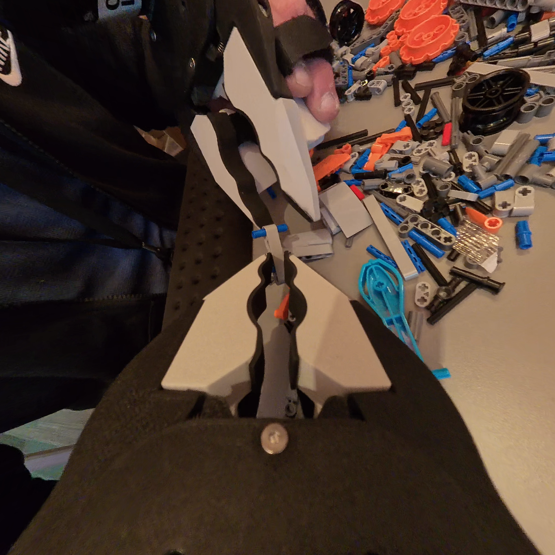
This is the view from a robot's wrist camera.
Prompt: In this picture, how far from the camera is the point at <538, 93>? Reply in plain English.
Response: The camera is 5.5 inches from the point at <538, 93>.

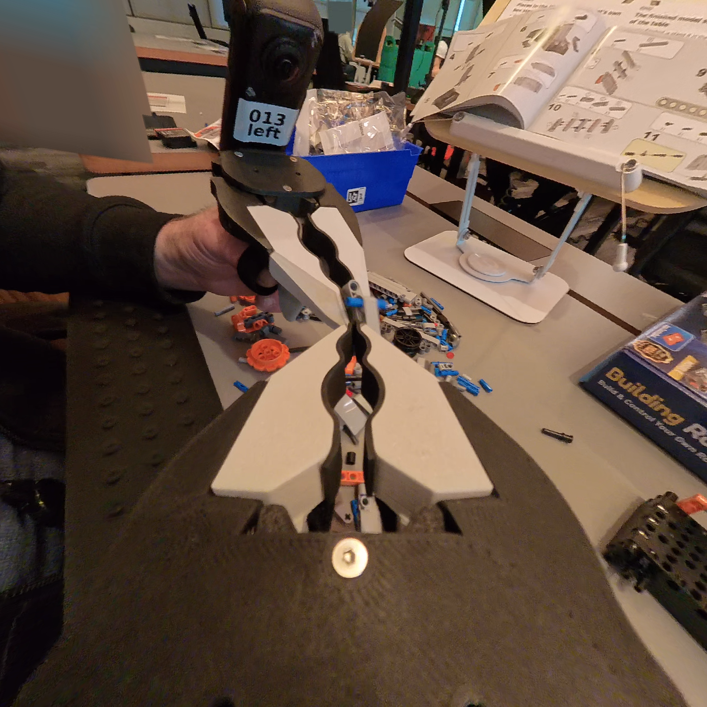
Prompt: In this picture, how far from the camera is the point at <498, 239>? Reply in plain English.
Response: The camera is 21.8 inches from the point at <498, 239>.

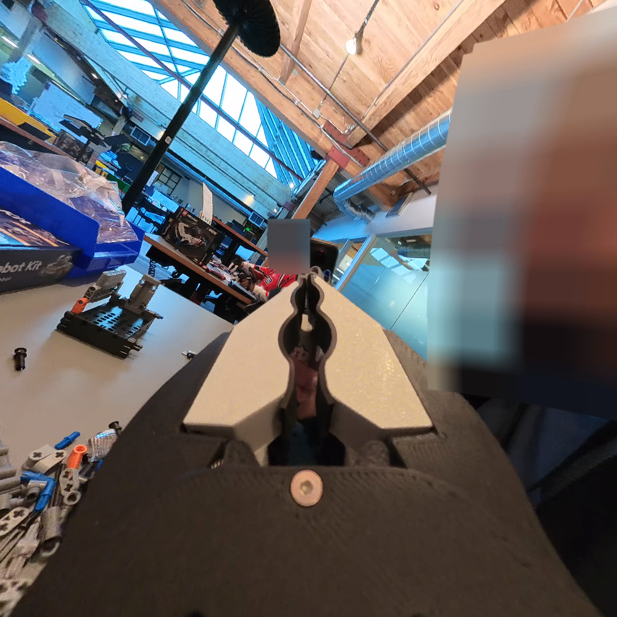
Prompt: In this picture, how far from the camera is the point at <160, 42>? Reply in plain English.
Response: The camera is 185.1 inches from the point at <160, 42>.

